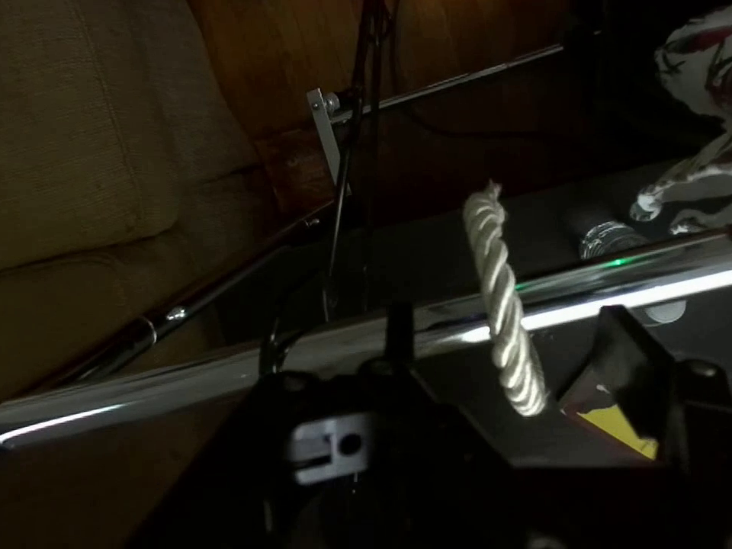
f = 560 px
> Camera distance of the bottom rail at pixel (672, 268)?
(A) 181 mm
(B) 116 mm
A
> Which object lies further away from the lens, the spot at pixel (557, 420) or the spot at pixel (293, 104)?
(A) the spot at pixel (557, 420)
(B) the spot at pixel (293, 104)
B
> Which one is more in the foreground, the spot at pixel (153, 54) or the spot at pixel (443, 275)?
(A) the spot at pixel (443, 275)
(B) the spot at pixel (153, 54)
A
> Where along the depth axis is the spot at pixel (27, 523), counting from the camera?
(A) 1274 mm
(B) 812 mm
B
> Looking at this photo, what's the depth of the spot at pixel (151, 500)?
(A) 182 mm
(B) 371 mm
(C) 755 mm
C
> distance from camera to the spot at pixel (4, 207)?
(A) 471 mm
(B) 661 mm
B
